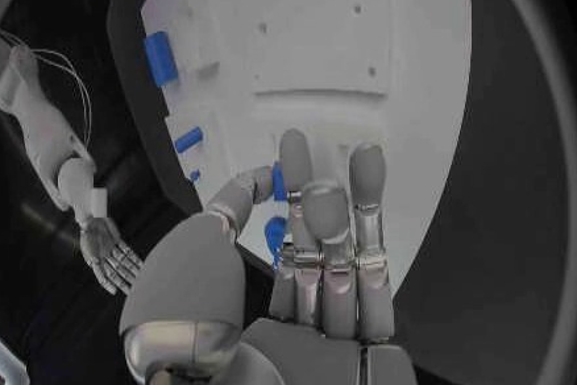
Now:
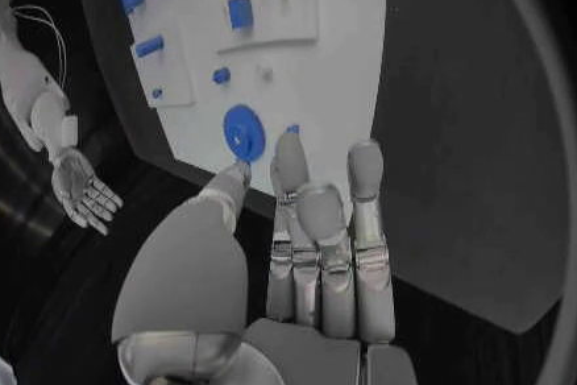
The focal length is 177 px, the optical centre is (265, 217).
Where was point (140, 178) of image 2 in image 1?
[167, 208]
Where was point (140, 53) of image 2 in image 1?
[178, 150]
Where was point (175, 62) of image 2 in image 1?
[216, 158]
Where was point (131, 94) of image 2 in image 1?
[163, 150]
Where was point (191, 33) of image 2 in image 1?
[233, 136]
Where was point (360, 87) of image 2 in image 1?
[402, 245]
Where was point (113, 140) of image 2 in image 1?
[142, 170]
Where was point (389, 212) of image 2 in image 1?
[410, 324]
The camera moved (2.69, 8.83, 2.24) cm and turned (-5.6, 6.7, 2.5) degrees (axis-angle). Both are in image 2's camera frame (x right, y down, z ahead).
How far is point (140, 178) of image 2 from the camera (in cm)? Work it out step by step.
Same point in image 1: (167, 208)
Lens distortion: too large to triangulate
Depth ≈ 105.6 cm
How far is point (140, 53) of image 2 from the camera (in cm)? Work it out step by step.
Same point in image 1: (178, 150)
Lens distortion: too large to triangulate
Depth ≈ 15.8 cm
